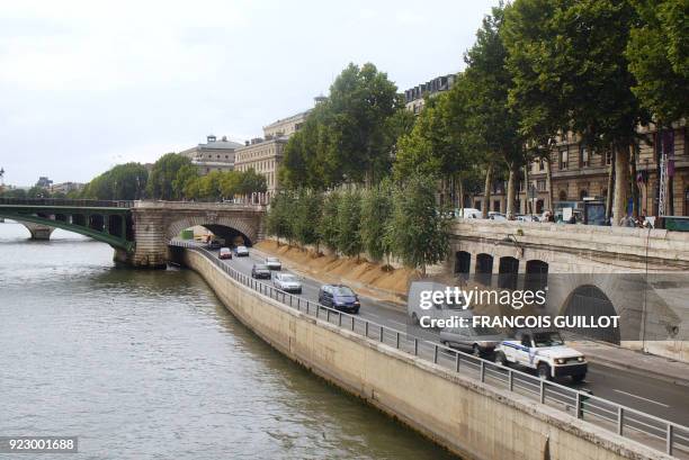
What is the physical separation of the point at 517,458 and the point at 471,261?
29.6 m

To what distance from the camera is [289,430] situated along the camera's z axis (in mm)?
29234

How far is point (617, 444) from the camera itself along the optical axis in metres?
17.4

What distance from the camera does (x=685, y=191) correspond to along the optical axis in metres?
55.6

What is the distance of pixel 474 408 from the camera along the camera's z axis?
23.6 meters

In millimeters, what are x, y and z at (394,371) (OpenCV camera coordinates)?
(1970, 5579, 29109)

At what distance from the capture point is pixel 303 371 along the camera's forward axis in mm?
38406

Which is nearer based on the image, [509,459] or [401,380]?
[509,459]

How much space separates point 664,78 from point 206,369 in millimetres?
26711

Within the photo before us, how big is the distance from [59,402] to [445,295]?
61.6ft

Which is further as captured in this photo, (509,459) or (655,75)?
(655,75)

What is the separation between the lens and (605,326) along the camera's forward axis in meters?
34.8

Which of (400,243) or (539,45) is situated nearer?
(539,45)

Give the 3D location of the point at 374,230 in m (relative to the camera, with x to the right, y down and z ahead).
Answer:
(2.48, 0.00, 61.47)

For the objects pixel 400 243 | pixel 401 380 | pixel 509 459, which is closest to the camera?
pixel 509 459

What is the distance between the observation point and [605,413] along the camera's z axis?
20.8m

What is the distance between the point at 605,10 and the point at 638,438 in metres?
28.1

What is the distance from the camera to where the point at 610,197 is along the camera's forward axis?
5397 cm

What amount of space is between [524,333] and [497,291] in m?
8.09

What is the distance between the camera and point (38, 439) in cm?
2838

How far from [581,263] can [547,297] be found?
9.81ft

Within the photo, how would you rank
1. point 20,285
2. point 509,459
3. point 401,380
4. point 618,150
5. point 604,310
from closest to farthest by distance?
point 509,459 → point 401,380 → point 604,310 → point 618,150 → point 20,285

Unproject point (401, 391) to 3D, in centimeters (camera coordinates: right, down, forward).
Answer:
(219, 626, 2856)
